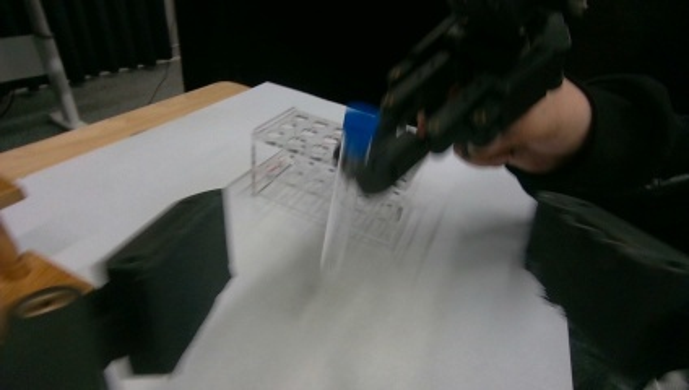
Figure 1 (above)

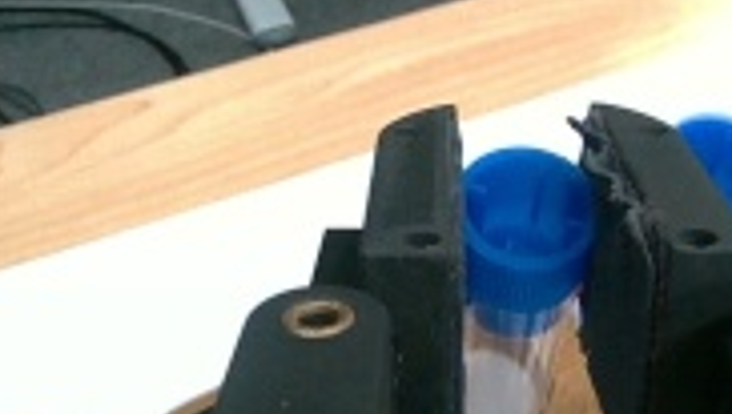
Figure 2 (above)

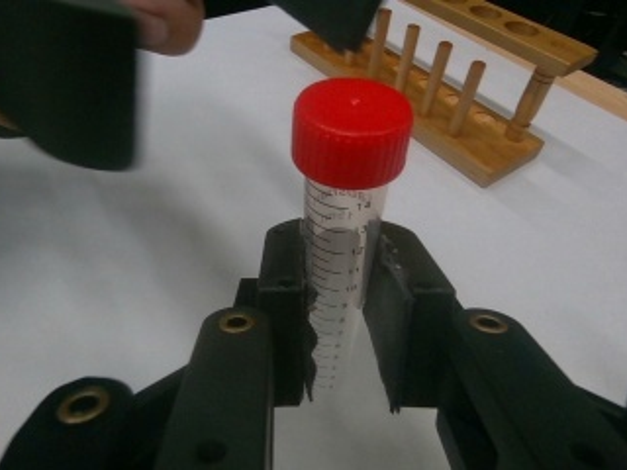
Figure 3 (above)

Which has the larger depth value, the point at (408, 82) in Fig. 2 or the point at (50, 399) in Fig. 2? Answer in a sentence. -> For the point at (408, 82) in Fig. 2 versus the point at (50, 399) in Fig. 2, the deeper object is the point at (408, 82) in Fig. 2.
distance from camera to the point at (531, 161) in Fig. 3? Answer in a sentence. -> The point at (531, 161) in Fig. 3 lies at roughly 336 mm from the camera.
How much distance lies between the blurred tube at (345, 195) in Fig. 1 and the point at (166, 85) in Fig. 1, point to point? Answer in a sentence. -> In the real scene, the blurred tube at (345, 195) in Fig. 1 and the point at (166, 85) in Fig. 1 are separated by 2249 mm, point to point.
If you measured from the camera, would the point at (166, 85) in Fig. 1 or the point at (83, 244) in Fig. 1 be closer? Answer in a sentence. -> Looking at the point at (166, 85) in Fig. 1 and the point at (83, 244) in Fig. 1, what sits nearer the lens is the point at (83, 244) in Fig. 1.
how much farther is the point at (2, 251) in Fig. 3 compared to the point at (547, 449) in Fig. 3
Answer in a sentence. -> Along the optical axis, the point at (2, 251) in Fig. 3 is offset behind the point at (547, 449) in Fig. 3 by 192 mm.
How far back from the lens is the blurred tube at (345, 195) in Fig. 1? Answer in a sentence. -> Relative to the camera, the blurred tube at (345, 195) in Fig. 1 sits at a depth of 190 mm.
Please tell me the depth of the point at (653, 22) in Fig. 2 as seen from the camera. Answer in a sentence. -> The range from the camera to the point at (653, 22) in Fig. 2 is 367 mm.
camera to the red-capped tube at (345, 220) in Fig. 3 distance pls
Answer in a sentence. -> The red-capped tube at (345, 220) in Fig. 3 sits 74 mm from the camera.
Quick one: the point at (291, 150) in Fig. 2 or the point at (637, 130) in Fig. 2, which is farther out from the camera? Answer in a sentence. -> Of the point at (637, 130) in Fig. 2 and the point at (291, 150) in Fig. 2, the one sitting further away is the point at (291, 150) in Fig. 2.
